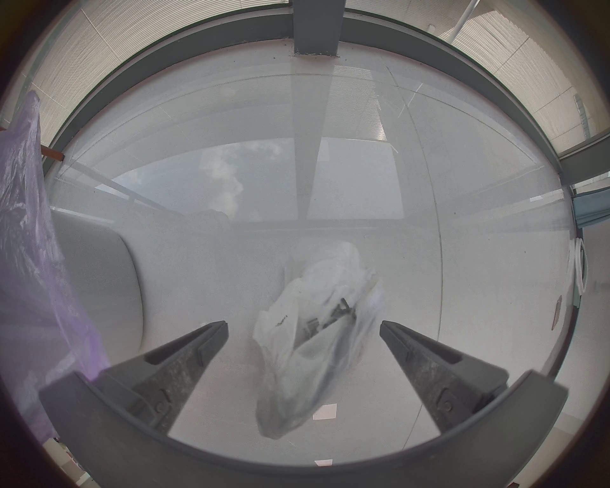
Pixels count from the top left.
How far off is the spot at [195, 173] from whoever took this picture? Depth: 16.7 centimetres.
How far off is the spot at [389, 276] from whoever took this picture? Depth: 15.5 centimetres.
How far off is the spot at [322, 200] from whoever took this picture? Depth: 16.5 centimetres.
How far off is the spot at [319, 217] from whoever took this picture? Depth: 16.2 centimetres.
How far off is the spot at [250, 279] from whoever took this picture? Depth: 15.5 centimetres.
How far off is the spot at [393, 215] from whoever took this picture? Depth: 16.4 centimetres.
